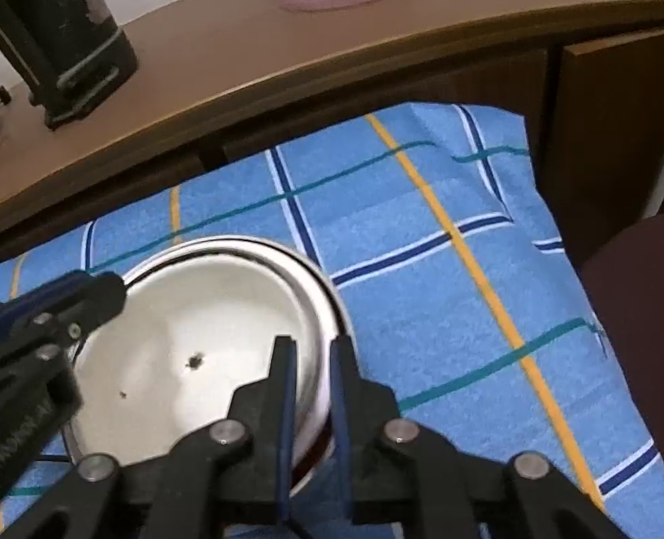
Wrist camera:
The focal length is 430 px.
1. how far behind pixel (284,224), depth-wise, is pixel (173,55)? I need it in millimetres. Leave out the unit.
111
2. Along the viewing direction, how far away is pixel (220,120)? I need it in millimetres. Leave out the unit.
302
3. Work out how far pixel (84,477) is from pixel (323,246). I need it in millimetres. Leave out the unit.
193
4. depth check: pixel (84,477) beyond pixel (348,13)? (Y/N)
N
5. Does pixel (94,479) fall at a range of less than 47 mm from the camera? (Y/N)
N
